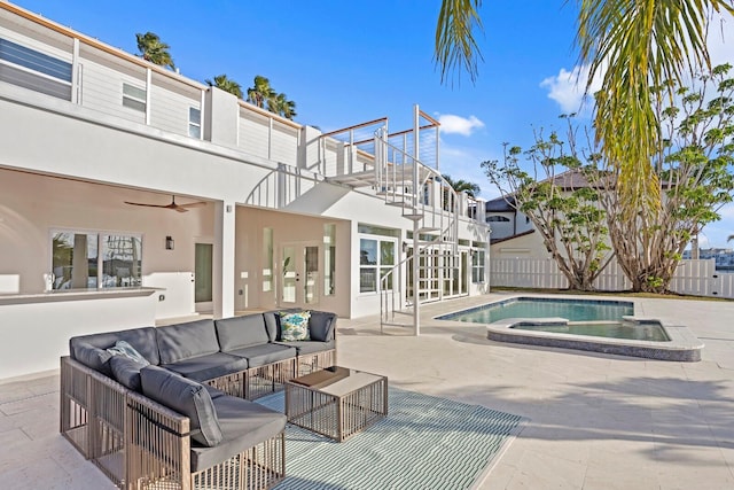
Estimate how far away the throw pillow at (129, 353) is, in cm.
371.6
